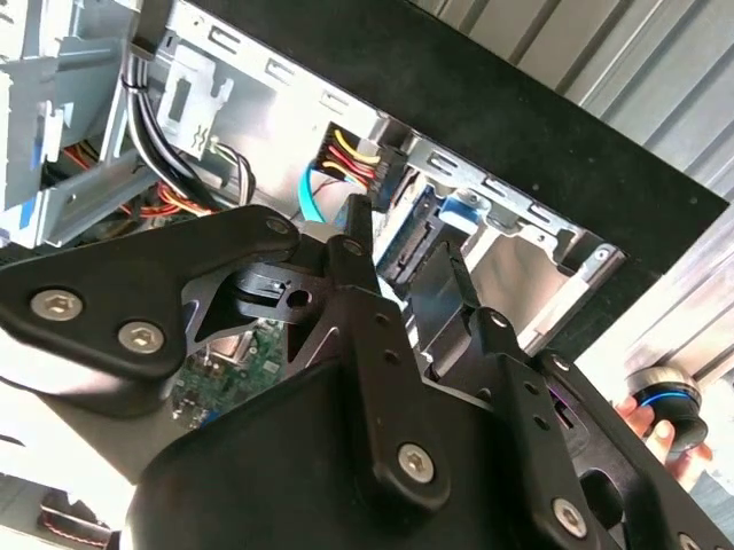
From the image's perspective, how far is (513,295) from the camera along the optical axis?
29.0 cm

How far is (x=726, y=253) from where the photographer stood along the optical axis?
36.2 cm

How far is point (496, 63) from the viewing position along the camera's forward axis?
0.497ft

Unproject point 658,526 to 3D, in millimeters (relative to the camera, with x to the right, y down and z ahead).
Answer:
(53, 46, 82)

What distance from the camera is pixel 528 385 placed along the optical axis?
0.096m

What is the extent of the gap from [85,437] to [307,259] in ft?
0.201

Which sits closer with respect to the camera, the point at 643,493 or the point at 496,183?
the point at 643,493

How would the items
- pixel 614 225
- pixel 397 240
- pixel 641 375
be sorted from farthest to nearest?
pixel 641 375 > pixel 397 240 > pixel 614 225

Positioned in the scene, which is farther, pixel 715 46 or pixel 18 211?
pixel 715 46

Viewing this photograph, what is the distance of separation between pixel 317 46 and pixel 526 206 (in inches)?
3.91

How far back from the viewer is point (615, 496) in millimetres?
95

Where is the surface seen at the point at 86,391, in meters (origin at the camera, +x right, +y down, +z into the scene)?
(-0.040, 0.017, 0.065)

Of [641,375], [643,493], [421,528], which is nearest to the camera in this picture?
[421,528]

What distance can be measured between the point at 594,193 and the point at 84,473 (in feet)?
0.575

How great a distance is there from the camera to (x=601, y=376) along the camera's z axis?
432 millimetres

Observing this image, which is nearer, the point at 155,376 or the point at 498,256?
the point at 155,376

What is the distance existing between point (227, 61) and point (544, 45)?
230 mm

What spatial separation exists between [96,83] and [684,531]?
0.348 m

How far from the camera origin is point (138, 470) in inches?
2.44

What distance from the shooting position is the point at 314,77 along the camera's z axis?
0.526ft

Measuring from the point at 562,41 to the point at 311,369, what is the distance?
0.309 meters

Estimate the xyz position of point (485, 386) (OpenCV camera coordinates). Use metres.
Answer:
(0.026, 0.025, 0.100)

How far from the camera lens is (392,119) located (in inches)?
6.52
